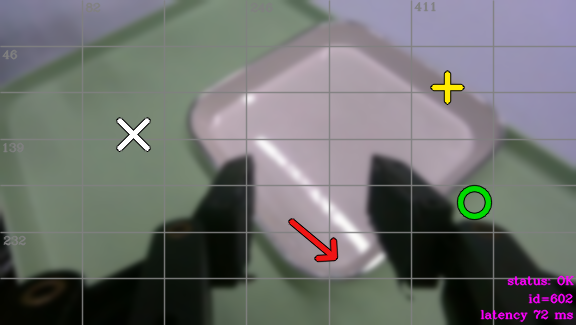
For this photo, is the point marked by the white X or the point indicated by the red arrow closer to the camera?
The point indicated by the red arrow.
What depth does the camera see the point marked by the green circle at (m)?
0.163 m.
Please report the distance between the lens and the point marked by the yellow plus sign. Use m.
0.190 m.
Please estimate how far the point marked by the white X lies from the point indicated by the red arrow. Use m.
0.165 m.
